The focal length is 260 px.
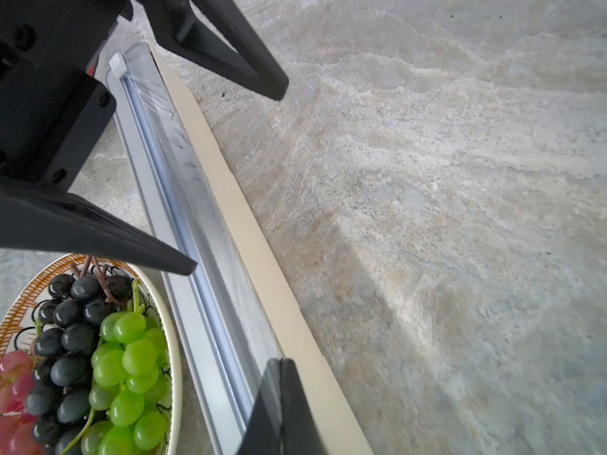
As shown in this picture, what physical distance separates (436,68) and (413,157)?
66 mm

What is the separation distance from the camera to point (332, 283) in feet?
0.574

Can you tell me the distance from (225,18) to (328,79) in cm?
13.7

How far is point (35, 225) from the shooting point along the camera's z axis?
0.068 m

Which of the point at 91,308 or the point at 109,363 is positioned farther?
the point at 91,308

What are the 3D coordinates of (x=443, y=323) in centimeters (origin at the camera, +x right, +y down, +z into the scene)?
(8.0, 5.2, 15.3)

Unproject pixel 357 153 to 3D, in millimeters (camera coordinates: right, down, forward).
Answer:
(39, -51, 192)

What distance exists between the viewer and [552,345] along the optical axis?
139mm

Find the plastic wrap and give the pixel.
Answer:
[158,104]

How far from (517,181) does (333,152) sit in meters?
0.114

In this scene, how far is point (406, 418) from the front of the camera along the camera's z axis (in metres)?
0.148

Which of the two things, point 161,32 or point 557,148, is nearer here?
point 161,32

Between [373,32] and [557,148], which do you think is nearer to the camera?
[557,148]

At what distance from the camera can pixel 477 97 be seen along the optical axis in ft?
0.583

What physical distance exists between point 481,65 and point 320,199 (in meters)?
0.137

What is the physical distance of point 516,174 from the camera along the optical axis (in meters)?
0.161

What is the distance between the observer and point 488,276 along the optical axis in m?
0.153

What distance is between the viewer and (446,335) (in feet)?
0.498
